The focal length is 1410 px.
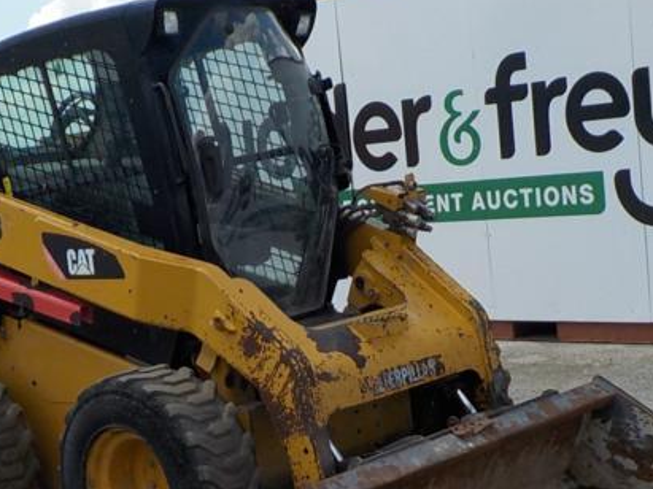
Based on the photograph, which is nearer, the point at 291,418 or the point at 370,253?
the point at 291,418

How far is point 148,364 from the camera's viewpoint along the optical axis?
543 centimetres

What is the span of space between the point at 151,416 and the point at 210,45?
63.2 inches

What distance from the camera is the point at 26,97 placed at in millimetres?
5913

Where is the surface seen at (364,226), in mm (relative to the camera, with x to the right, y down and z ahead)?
(163, -76, 6125)

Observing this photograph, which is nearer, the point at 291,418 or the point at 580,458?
the point at 291,418

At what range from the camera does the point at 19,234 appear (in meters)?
5.65

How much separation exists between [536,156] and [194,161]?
571cm

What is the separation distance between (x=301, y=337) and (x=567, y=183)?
19.3ft

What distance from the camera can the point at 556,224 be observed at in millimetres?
10750

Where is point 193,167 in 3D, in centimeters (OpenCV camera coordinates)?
(-51, -29, 545)

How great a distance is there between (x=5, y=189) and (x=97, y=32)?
3.02 feet

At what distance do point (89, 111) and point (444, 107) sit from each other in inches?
230

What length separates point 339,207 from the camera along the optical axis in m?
6.17

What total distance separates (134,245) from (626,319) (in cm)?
597

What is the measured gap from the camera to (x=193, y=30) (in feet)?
18.4

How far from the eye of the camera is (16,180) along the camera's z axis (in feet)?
19.9

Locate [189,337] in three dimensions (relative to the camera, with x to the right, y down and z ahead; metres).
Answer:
(-0.52, 0.35, 5.37)

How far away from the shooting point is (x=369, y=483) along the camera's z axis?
4.70 metres

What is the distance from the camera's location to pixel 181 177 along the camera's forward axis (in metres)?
5.42
